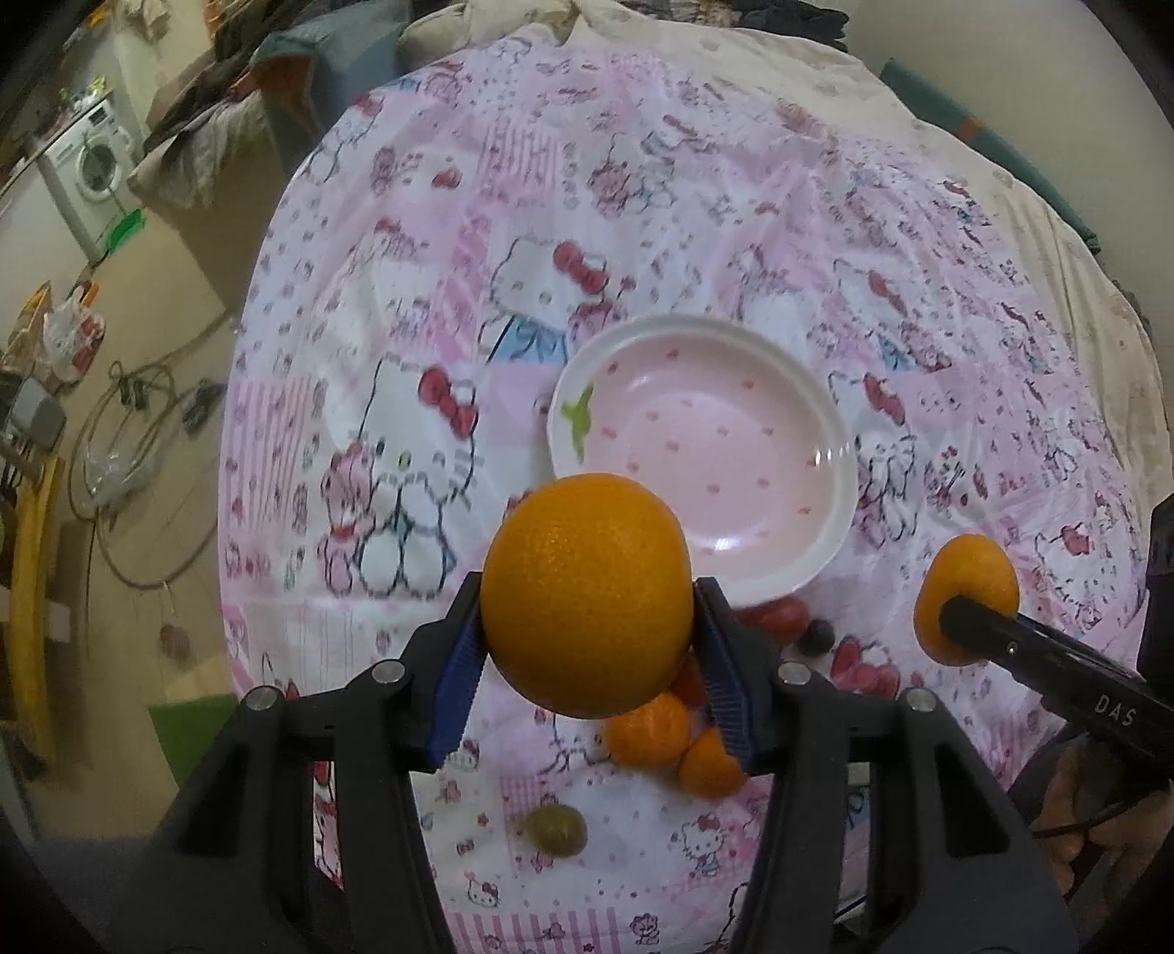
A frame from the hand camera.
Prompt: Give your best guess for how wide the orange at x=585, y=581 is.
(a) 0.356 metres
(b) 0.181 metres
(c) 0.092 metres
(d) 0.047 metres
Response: d

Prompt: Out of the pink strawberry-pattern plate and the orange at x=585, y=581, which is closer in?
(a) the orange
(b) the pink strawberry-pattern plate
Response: a

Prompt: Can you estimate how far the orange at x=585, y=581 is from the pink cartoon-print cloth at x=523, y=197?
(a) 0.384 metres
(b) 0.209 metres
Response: a

